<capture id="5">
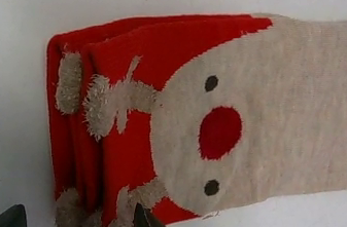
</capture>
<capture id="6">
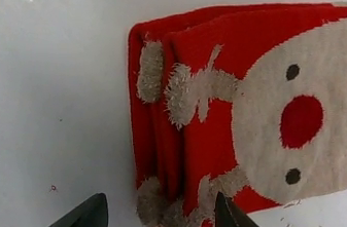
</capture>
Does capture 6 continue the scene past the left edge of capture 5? yes
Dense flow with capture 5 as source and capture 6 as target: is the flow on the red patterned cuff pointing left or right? right
